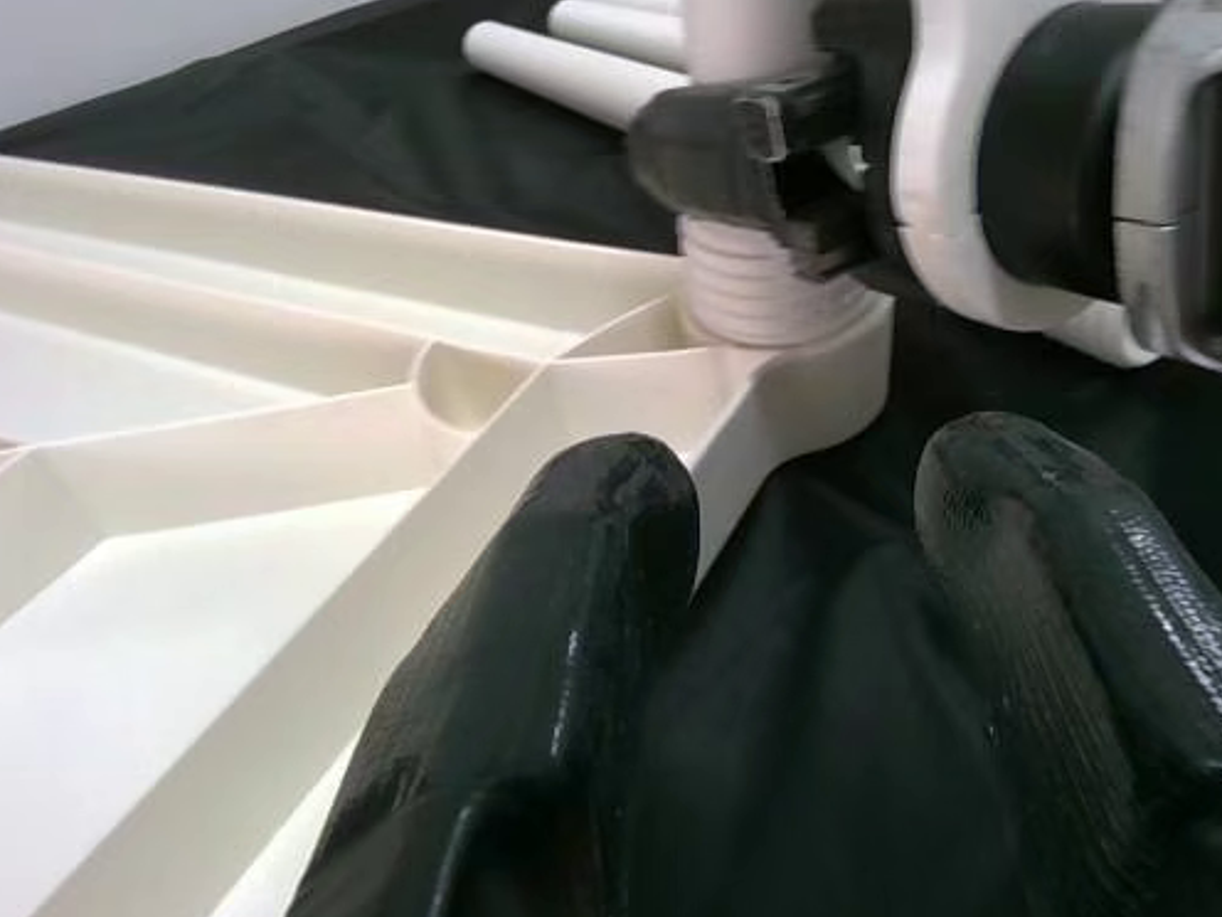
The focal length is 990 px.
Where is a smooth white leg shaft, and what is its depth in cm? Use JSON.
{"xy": [590, 82], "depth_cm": 38.7}
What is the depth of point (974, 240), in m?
0.152
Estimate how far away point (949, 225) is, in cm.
15.0
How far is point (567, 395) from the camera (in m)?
0.226
